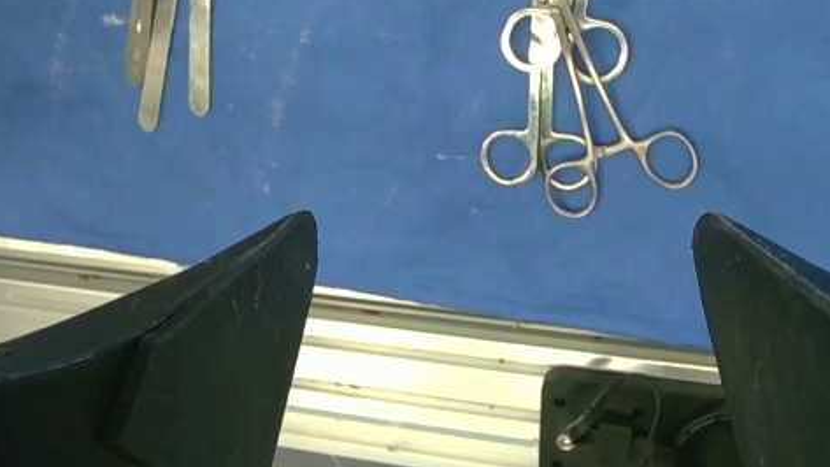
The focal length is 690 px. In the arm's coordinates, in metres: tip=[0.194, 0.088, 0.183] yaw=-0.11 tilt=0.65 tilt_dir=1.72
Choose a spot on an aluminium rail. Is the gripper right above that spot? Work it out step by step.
Aluminium rail: pixel (393, 369)
Where the gripper would land: (581, 88)
Offset right in the picture ≈ -0.100 m
Offset up in the picture ≈ -0.162 m
Picture right, in the arm's axes = (cos(yaw), sin(yaw)) = (cos(-0.11), sin(-0.11)) = (0.994, -0.110)
Picture up, in the arm's axes = (-sin(yaw), cos(yaw)) = (0.110, 0.994)
Move = offset right * picture right + offset up * picture up = -0.100 * (0.994, -0.110) + (-0.162) * (0.110, 0.994) = (-0.117, -0.150) m
Goal = tip + move = (0.194, 0.088) + (-0.117, -0.150) = (0.077, -0.062) m
Length of the move = sqrt((-0.117)^2 + (-0.150)^2) = 0.190 m
Lined up (within 0.02 m)? 0.190 >= 0.02, so no
